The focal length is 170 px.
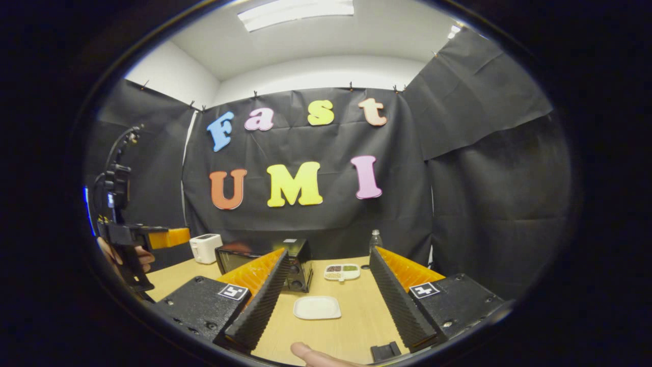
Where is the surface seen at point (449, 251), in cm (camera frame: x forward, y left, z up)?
(70.8, -74.7, -44.6)

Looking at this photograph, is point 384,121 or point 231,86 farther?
point 231,86

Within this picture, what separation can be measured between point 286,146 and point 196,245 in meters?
0.959

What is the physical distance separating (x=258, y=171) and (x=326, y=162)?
18.83 inches

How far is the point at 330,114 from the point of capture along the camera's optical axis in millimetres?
1122

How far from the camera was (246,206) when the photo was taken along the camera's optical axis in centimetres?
100.7

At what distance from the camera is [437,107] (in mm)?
743

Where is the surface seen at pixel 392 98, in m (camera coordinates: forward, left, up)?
(1.132, -0.565, 0.876)

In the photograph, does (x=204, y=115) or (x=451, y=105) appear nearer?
(x=451, y=105)

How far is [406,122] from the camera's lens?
1076 mm

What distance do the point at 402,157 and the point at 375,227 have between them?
1.871 feet

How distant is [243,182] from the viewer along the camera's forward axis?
103.2 cm

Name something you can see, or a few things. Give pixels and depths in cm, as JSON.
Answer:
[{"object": "small divided dish", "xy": [342, 271], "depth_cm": 62.9}, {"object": "white plate", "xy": [317, 308], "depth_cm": 37.8}]

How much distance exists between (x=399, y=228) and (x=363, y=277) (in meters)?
0.504

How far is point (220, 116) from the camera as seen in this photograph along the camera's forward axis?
1069mm

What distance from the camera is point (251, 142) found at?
1077mm

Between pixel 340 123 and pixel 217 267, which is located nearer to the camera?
pixel 217 267

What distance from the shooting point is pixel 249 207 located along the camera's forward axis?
100.8 cm
